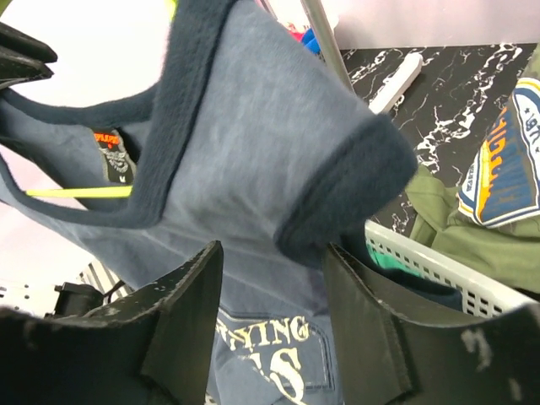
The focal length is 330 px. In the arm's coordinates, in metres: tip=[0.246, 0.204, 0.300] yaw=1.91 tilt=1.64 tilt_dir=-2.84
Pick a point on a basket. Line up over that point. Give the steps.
Basket: at (488, 299)
Spot straight below the gripper: (269, 249)
Gap right in the image ≈ 0.094 m
Gap up in the image ≈ 0.038 m, after correcting for the viewing angle (in raw pixels, the point is below the landing spot)
Image right, in the arm's axes = (cos(yaw), sin(yaw)) = (cos(1.91), sin(1.91)) = (-0.333, 0.943)
Image up, in the arm's axes = (-sin(yaw), cos(yaw)) = (-0.943, -0.333)
Move = gap right · image right + gap up · image up = 0.094 · (-0.333, 0.943) + 0.038 · (-0.943, -0.333) = (-0.067, 0.076) m
New position = tip + move = (0.246, 0.204) + (-0.067, 0.076) = (0.179, 0.280) m
Distance to move = √((-0.067)² + 0.076²) = 0.101 m
Already lined up (within 0.02 m)? 0.101 ≥ 0.02, so no
